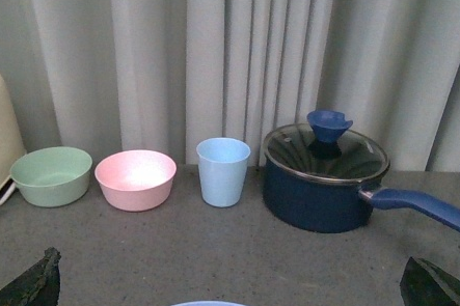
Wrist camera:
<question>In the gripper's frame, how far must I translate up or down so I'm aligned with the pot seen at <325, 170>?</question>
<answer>0.184m down.</answer>
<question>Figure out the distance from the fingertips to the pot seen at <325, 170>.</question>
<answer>0.447m.</answer>
